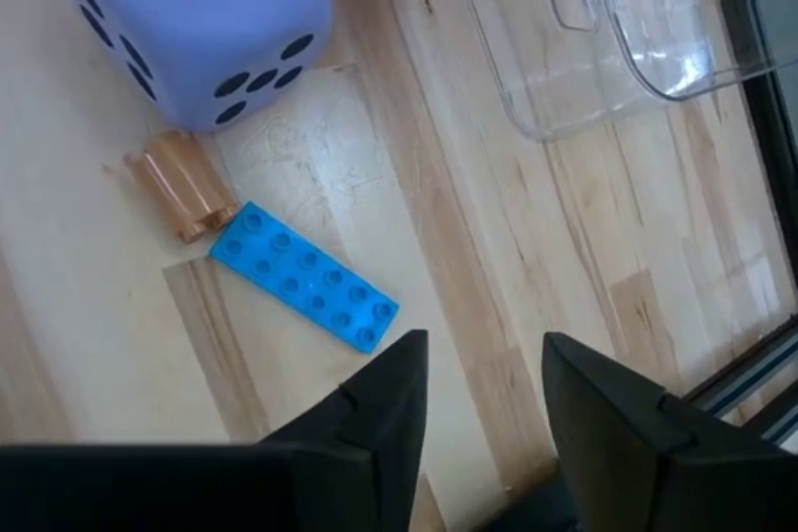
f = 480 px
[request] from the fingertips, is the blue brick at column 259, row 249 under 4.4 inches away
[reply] no
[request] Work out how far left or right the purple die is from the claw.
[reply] 3.7 inches left
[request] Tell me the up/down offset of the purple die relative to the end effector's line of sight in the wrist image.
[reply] 2.7 inches up
